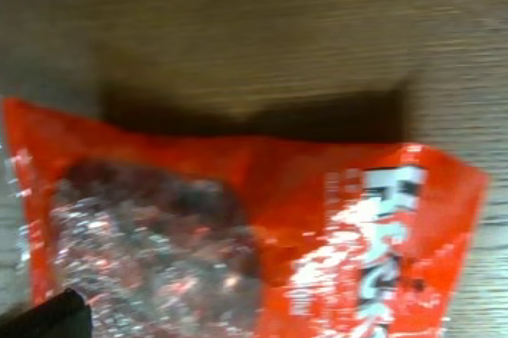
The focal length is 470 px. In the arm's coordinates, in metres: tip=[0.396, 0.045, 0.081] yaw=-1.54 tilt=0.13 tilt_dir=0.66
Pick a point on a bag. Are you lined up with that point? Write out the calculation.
Bag: pixel (259, 252)
Where the gripper would land: (326, 199)
Gap right in the image ~ -0.022 m
Gap up in the image ~ -0.018 m
Image right, in the arm's axes = (cos(yaw), sin(yaw)) = (cos(-1.54), sin(-1.54)) = (0.031, -1.000)
Image up, in the arm's axes = (-sin(yaw), cos(yaw)) = (1.000, 0.031)
Move = gap right * image right + gap up * image up = -0.022 * (0.031, -1.000) + (-0.018) * (1.000, 0.031) = (-0.019, 0.021) m
New position = tip + move = (0.396, 0.045) + (-0.019, 0.021) = (0.377, 0.066) m
Length of the move = sqrt((-0.019)**2 + 0.021**2) = 0.028 m
Lined up (within 0.02 m)? 0.028 >= 0.02, so no
